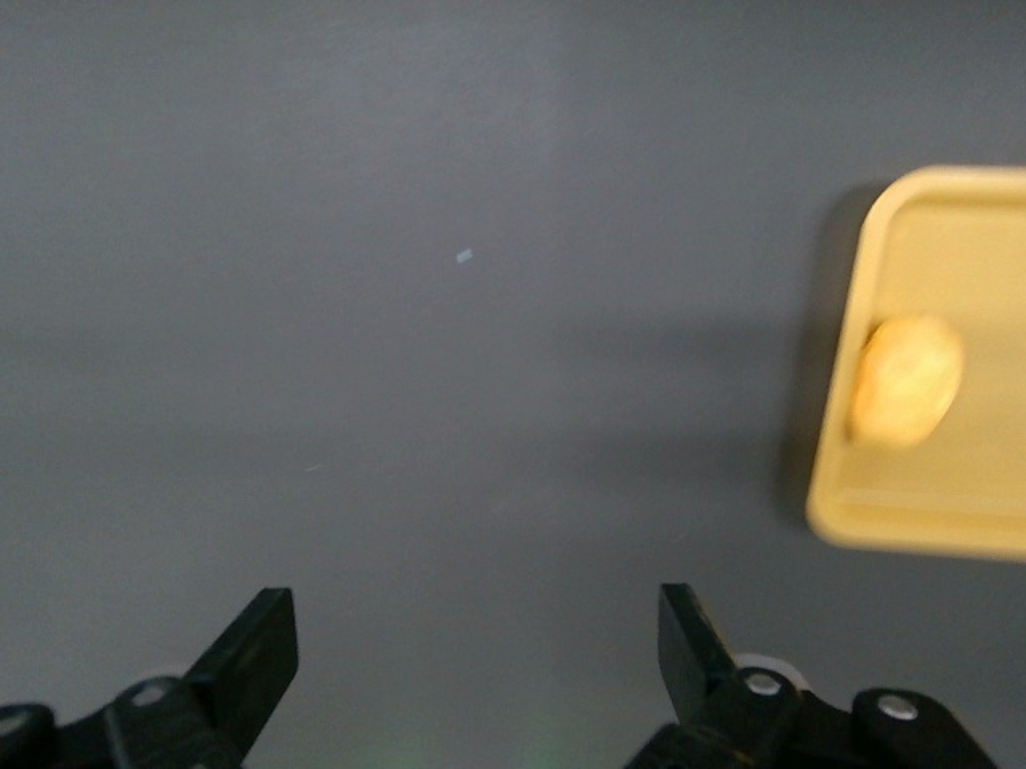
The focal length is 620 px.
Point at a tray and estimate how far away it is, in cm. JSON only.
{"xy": [946, 521], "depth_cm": 46.4}
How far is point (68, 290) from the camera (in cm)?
48.8
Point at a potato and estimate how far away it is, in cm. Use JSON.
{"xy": [908, 377], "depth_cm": 40.0}
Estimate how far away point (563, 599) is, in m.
0.532
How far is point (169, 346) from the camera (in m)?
0.495
